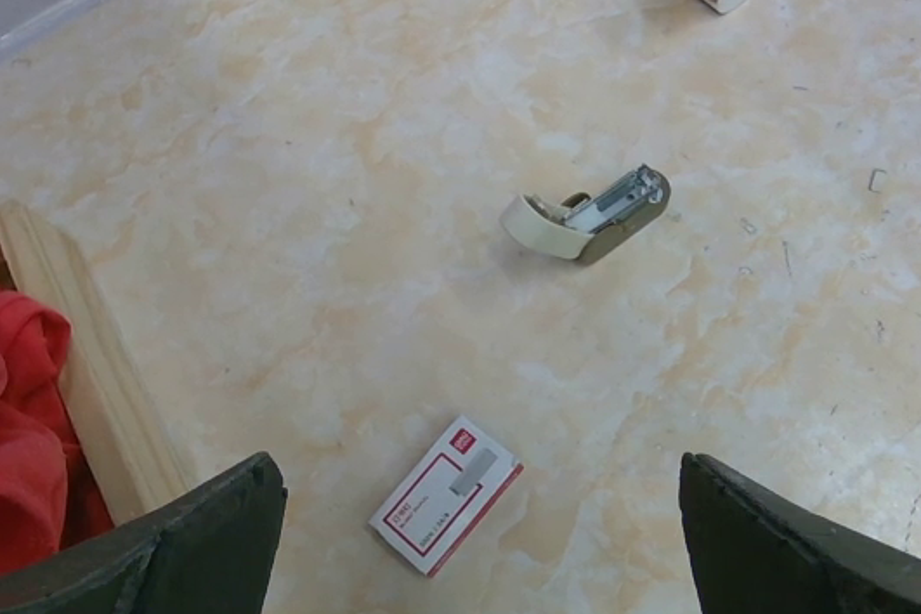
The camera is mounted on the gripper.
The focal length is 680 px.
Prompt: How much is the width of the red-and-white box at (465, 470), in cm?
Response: 4.0

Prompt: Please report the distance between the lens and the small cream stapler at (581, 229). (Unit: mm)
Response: 335

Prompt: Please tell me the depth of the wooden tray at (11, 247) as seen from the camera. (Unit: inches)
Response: 13.5

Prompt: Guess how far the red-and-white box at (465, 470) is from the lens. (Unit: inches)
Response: 12.6

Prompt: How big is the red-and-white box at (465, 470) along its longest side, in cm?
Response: 6.8

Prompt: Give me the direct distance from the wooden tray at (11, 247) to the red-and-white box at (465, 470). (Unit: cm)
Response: 25.9

